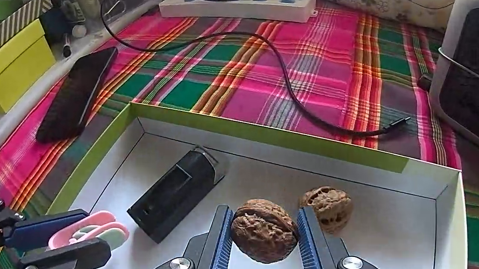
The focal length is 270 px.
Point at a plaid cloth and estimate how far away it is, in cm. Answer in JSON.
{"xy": [356, 67], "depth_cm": 25.6}
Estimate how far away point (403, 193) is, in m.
0.158
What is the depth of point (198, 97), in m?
0.236
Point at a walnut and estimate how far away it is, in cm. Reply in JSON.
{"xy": [263, 230], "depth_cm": 10.2}
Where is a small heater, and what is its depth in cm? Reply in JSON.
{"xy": [478, 73], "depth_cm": 14.3}
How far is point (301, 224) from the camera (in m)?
0.109
